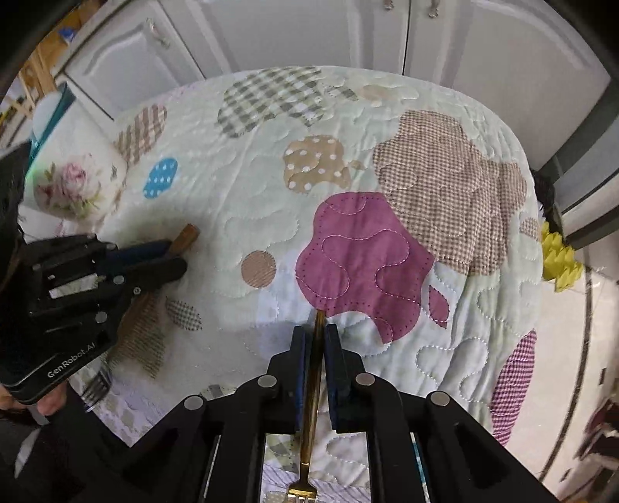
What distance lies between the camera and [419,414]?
6.6 centimetres

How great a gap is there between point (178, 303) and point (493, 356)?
0.647ft

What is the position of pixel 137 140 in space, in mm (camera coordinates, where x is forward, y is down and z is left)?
(192, -159, 207)

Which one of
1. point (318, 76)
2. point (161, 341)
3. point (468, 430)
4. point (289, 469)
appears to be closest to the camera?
point (468, 430)

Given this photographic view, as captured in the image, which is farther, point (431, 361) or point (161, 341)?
point (161, 341)

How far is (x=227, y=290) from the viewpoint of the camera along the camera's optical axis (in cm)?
13.5

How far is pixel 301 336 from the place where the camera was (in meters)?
0.110

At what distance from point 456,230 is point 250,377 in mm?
146

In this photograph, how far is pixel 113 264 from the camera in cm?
10.9

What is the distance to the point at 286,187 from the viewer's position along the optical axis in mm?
143

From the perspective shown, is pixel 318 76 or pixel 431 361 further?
pixel 318 76

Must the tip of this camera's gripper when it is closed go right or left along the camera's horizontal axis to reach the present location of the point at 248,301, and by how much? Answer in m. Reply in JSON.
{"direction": "left", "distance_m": 0.037}

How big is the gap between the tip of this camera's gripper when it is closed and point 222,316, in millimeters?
55

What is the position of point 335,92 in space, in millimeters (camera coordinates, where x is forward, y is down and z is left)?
(156, -153, -20)

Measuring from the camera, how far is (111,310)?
8.9cm

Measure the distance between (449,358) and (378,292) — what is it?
5.5 cm

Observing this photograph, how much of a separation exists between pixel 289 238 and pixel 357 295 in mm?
51

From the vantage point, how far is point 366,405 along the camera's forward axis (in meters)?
0.073

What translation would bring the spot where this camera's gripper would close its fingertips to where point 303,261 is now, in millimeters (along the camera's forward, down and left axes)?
(2, -44, 5)

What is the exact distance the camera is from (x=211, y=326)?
131mm

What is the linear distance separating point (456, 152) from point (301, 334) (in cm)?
16.0

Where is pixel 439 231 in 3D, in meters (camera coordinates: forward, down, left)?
(0.123, -0.025, -0.074)

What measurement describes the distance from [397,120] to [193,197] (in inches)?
6.39

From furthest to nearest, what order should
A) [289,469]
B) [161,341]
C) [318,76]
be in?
1. [318,76]
2. [161,341]
3. [289,469]

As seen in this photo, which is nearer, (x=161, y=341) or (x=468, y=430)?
(x=468, y=430)

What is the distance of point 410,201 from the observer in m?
0.130

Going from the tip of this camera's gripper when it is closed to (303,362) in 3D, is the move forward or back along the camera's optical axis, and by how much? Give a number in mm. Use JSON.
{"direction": "back", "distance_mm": 37}
